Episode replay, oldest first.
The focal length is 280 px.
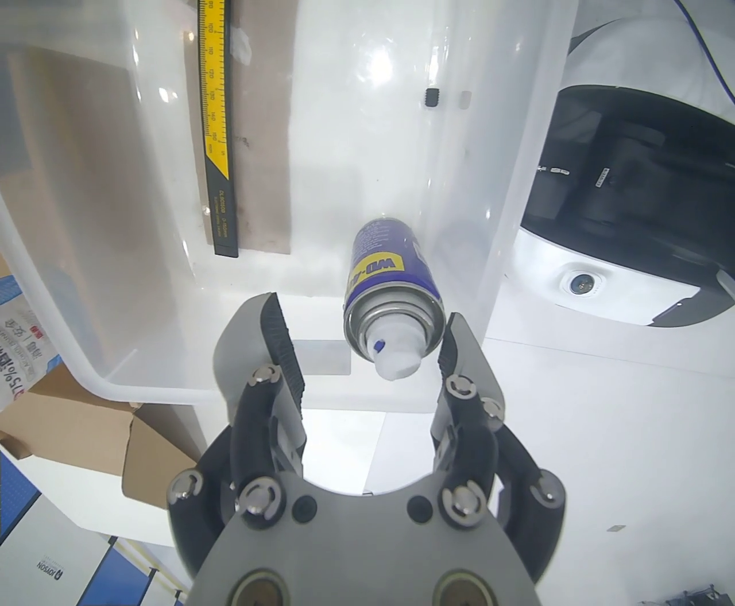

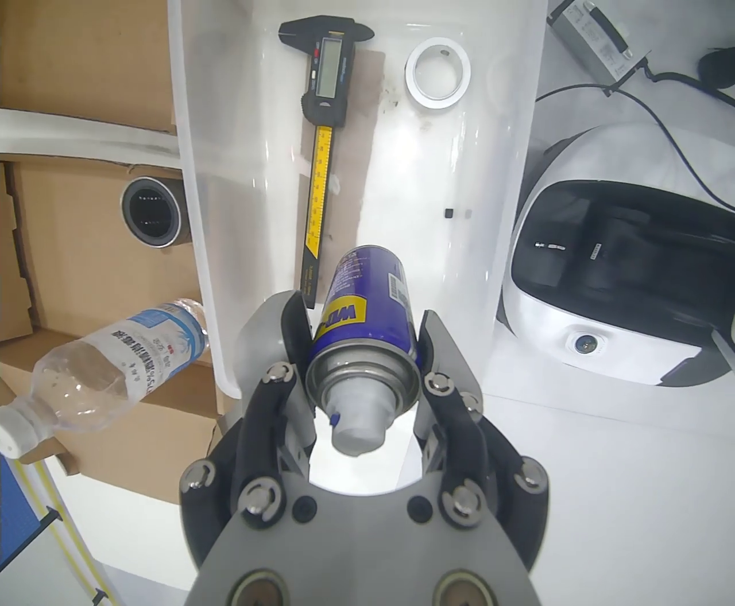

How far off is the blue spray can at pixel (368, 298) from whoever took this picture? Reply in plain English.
By my estimate, the blue spray can at pixel (368, 298) is 5 in from the camera.
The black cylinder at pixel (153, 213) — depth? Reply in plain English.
The estimated depth of the black cylinder at pixel (153, 213) from the camera is 8 in.
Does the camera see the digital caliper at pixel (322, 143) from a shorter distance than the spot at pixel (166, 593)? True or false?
true
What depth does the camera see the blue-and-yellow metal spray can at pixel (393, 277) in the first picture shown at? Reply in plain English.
From the lens, the blue-and-yellow metal spray can at pixel (393, 277) in the first picture shown is about 5 in away.
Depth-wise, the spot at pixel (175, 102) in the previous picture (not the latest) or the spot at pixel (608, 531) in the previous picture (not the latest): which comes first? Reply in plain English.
Of the spot at pixel (175, 102) in the previous picture (not the latest) and the spot at pixel (608, 531) in the previous picture (not the latest), the shallower in depth is the spot at pixel (175, 102) in the previous picture (not the latest).
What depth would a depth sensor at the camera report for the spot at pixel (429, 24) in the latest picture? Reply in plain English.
The range from the camera to the spot at pixel (429, 24) in the latest picture is 8 in.
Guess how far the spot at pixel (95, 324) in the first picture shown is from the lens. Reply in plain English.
The estimated depth of the spot at pixel (95, 324) in the first picture shown from the camera is 6 in.
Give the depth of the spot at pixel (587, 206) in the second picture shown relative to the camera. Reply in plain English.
From where the picture was taken, the spot at pixel (587, 206) in the second picture shown is about 25 in away.
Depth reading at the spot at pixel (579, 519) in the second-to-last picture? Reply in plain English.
The distance between the lens and the spot at pixel (579, 519) in the second-to-last picture is 75 in.
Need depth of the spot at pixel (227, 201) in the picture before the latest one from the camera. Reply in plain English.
The z-distance from the camera to the spot at pixel (227, 201) in the picture before the latest one is 7 in.
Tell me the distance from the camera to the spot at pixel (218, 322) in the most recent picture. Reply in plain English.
Relative to the camera, the spot at pixel (218, 322) in the most recent picture sits at a depth of 8 in.
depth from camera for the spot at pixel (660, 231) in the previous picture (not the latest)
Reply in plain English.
The z-distance from the camera to the spot at pixel (660, 231) in the previous picture (not the latest) is 22 in.
